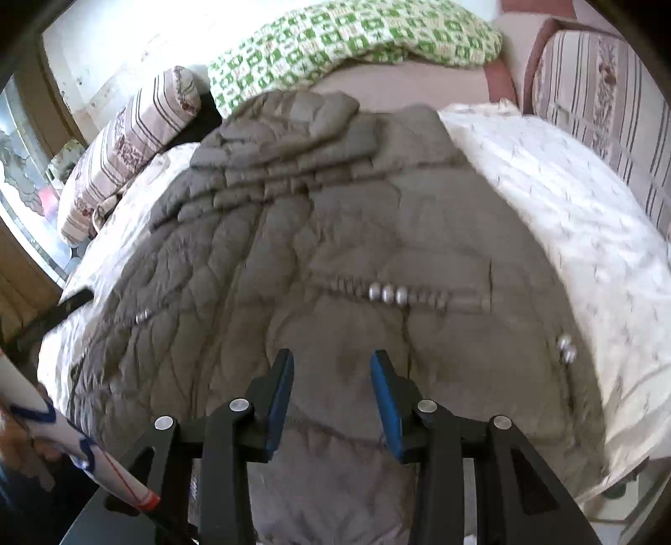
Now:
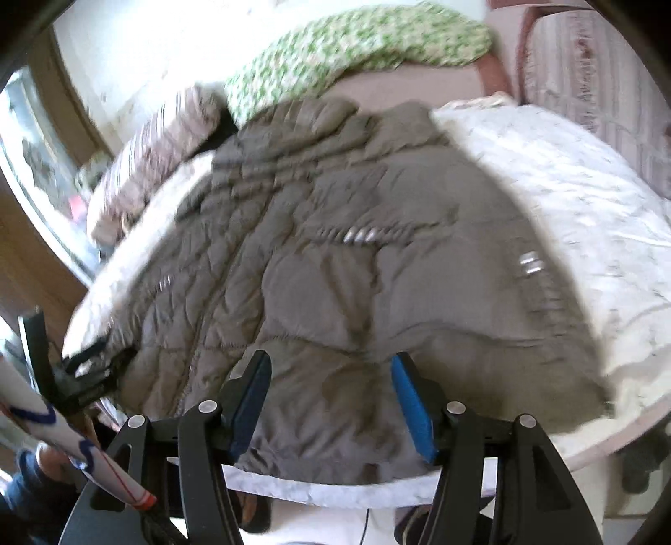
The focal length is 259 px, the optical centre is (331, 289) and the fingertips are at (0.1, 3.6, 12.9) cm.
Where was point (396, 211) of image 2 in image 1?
[424, 264]
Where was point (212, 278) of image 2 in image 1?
[202, 328]
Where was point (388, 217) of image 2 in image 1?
[416, 272]
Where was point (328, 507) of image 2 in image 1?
out of view
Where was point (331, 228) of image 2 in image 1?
[348, 279]
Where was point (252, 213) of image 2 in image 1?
[240, 234]
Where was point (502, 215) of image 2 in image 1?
[538, 279]
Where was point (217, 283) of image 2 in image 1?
[208, 337]
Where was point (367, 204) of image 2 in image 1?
[387, 247]
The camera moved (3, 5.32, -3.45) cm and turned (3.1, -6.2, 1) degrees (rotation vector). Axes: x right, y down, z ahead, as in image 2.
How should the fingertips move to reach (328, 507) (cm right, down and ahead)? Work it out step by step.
In image 1: out of view, so can't triangulate
Depth ≈ 10.9 cm
Right of the camera ≈ -0.2 cm
Down from the camera ≈ 12.6 cm
Offset = (right, down, depth) - fingertips = (-0.2, 12.6, 10.9) - (0.1, 3.6, 12.9) = (-0.3, 9.0, -2.0) cm
Would closing now pinch that exact spot? no
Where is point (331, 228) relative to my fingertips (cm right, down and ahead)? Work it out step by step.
In image 1: (348, 279)
Lens distortion: small
Without the rotation = (348, 279) rotated by (-3.1, 6.2, -1) degrees = (376, 292)
Parallax in y = 292 - 228 = 64 px
Pixels from centre = 292 - 289 = 3 px
Depth = (focal length * move down - pixels from centre * move ahead) / parallax = (259 * 5.32 - 3 * (-3.45)) / 64 = (1377.88 - (-10.35)) / 64 = 1388.23 / 64 = 21.7 cm
Right of the camera = (x - centre x) * depth / focal length = (331 - 331) * 21.7 / 259 = 0.0 cm
Down from the camera = (y - centre y) * depth / focal length = (228 - 289) * 21.7 / 259 = -5.1 cm
Offset = (right, down, depth) - fingertips = (0.0, -5.1, 21.7) - (0.1, 3.6, 12.9) = (-0.1, -8.7, 8.8) cm
Would closing now pinch that exact spot? no
